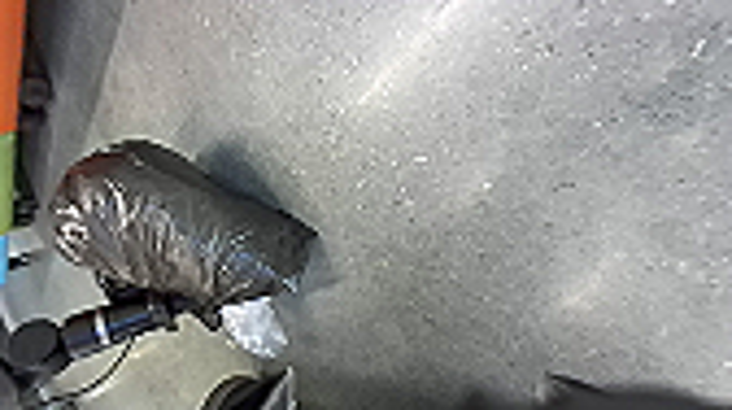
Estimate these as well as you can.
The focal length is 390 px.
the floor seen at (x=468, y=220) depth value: 39 cm
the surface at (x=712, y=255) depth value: 28 cm
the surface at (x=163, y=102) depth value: 67 cm
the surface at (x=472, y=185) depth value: 38 cm
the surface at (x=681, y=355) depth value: 31 cm
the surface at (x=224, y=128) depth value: 59 cm
